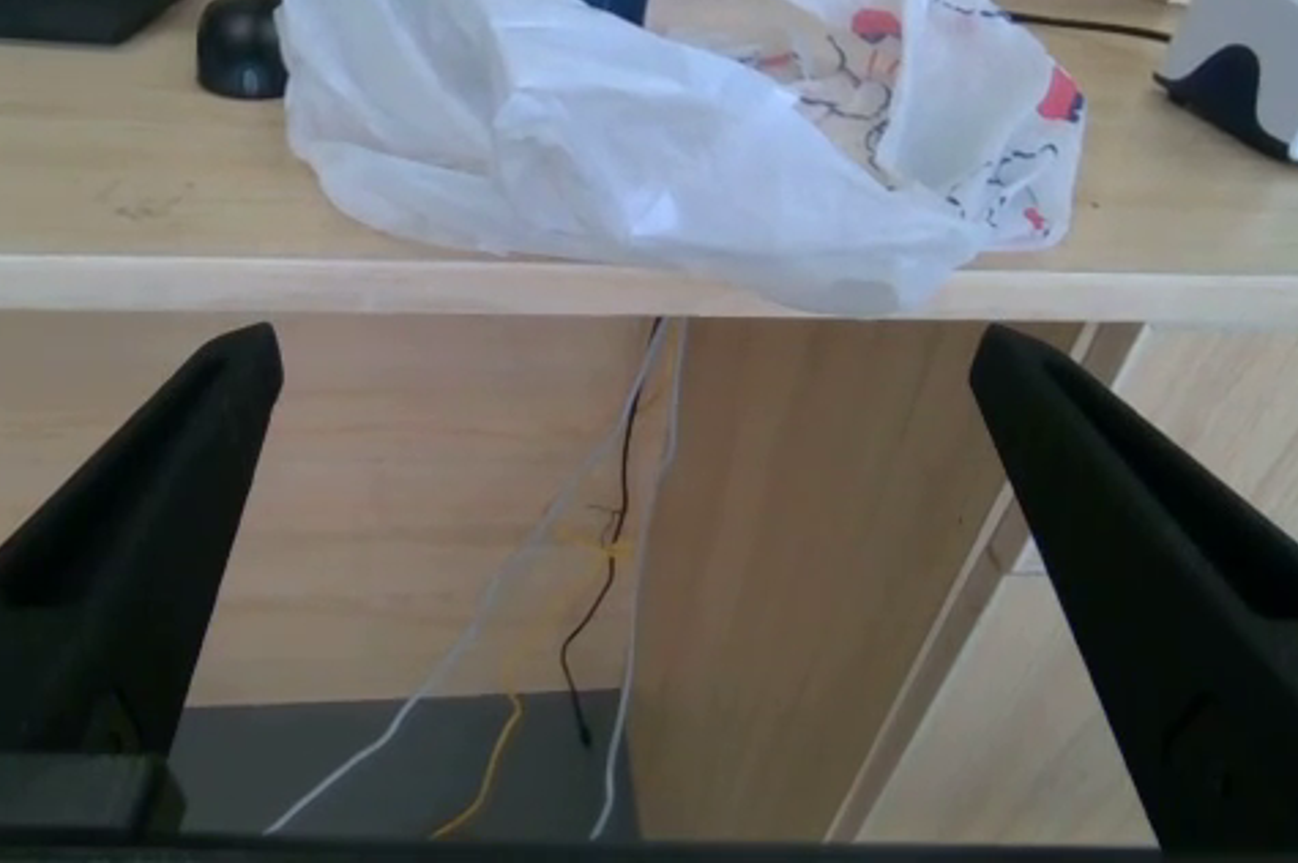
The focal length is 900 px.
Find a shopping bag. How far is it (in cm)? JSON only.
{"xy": [649, 102], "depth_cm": 18.0}
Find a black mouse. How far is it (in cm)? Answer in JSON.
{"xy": [241, 47], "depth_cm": 37.6}
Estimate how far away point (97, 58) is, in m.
0.405
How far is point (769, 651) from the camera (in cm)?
65.6
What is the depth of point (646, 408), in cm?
89.1
